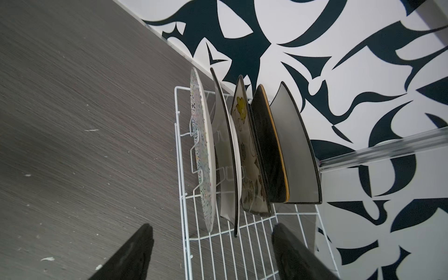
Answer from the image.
| Vertical direction from the gripper axis to the dish rack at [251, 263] in wrist view | down |
| the dish rack left/right of gripper | right |
| the dish rack range from camera | 0.38 m |
